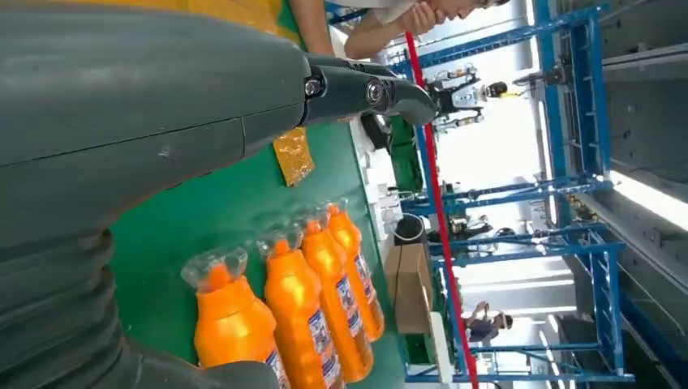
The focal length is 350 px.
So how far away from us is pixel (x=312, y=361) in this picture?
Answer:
43.6 cm.
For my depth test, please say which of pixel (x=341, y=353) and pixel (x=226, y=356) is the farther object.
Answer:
Pixel (x=341, y=353).
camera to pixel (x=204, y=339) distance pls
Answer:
32.2 cm.
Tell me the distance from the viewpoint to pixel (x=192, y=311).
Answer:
34.4 cm.
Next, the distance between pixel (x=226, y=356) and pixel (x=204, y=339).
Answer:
2.7 cm.
